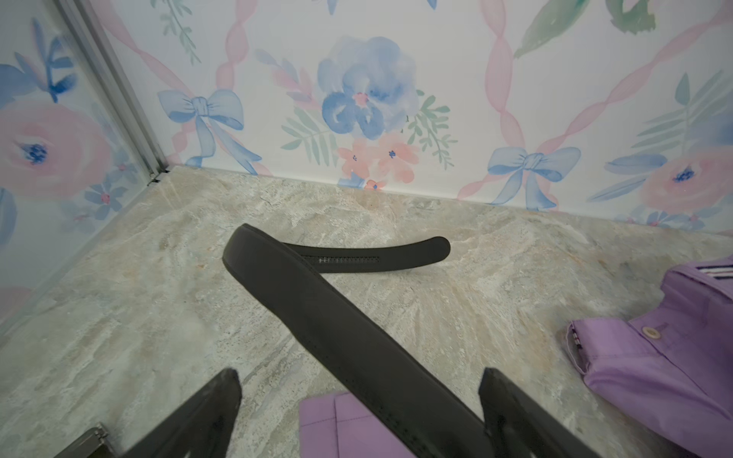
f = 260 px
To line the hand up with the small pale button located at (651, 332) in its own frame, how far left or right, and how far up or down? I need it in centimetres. Right by 32cm / down by 13cm
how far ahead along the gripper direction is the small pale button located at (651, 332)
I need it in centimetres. 14cm
